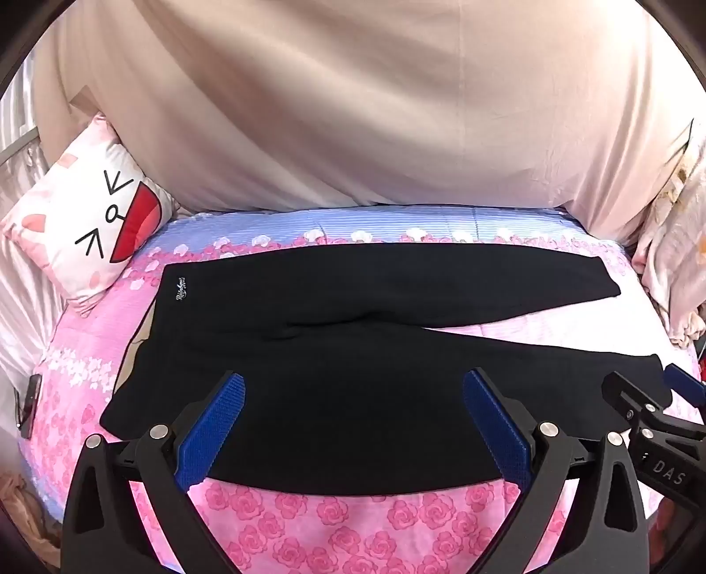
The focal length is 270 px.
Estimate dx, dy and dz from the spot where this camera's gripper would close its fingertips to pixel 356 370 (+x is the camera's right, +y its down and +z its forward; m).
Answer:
(0.001, 0.048, 0.171)

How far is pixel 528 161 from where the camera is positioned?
1.171 feet

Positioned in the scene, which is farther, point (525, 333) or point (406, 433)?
point (525, 333)

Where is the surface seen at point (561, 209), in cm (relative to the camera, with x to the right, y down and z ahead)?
(49.9, -21.4, 50.0)

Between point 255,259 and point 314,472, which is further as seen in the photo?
point 255,259

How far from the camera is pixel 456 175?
0.403 m

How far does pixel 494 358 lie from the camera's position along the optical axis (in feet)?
0.995

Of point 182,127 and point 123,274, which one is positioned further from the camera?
point 123,274

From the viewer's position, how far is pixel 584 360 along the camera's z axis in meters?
0.284

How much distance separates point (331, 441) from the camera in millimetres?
249

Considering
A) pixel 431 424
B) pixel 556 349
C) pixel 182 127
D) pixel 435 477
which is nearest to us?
pixel 435 477

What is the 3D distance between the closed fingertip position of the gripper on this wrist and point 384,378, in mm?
177

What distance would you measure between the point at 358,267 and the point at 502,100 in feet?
1.129

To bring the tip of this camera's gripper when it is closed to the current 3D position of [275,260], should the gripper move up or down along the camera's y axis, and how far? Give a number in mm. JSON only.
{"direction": "up", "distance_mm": 94}

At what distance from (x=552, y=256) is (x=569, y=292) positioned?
0.089 metres

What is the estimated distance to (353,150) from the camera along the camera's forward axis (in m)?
0.378

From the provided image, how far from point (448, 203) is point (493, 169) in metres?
0.132

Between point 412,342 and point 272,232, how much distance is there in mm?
347

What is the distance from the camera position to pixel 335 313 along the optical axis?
0.343 meters

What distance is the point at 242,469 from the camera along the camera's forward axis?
8.81 inches

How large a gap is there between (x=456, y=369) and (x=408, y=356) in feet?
0.198

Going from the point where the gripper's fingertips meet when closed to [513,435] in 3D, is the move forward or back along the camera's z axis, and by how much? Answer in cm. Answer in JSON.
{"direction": "back", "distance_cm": 6.3}

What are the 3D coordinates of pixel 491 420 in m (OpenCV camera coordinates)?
(0.050, 0.045, 0.084)

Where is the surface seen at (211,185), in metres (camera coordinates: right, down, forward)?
(-0.294, -0.228, 0.470)

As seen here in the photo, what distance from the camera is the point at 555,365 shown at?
0.941ft

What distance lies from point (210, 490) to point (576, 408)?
44.4 cm

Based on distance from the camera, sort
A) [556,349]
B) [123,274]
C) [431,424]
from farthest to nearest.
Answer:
[123,274], [556,349], [431,424]
